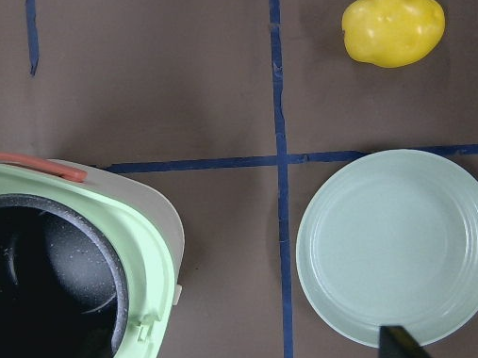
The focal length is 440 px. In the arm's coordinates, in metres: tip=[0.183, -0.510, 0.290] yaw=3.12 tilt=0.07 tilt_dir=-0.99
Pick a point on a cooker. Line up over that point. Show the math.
Cooker: at (147, 236)
Spot straight below the gripper: (234, 224)
Error right in the image ≈ -0.058 m
Error up in the image ≈ 0.018 m, ignoring height (the point only appears below the landing spot because of the viewpoint)
Image right, in the arm's axes = (cos(yaw), sin(yaw)) = (cos(3.12), sin(3.12)) = (-1.000, 0.022)
Image up, in the arm's axes = (-sin(yaw), cos(yaw)) = (-0.022, -1.000)
Move = error right · image right + error up · image up = -0.058 · (-1.000, 0.022) + 0.018 · (-0.022, -1.000) = (0.058, -0.019) m
Target = tip + move = (0.183, -0.510) + (0.058, -0.019) = (0.241, -0.529) m
Length of the move = √(0.058² + (-0.019)²) = 0.061 m
Lined up before moving (within 0.02 m)? 0.061 ≥ 0.02, so no
